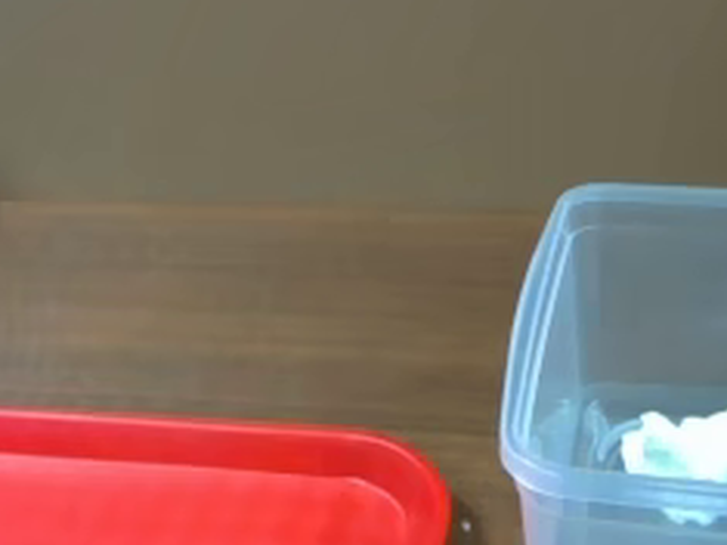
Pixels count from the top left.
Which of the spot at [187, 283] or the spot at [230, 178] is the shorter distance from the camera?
The spot at [187, 283].
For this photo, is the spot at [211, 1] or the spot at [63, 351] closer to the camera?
The spot at [63, 351].
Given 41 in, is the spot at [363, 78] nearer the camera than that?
Yep.
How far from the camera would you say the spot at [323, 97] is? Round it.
24 in.
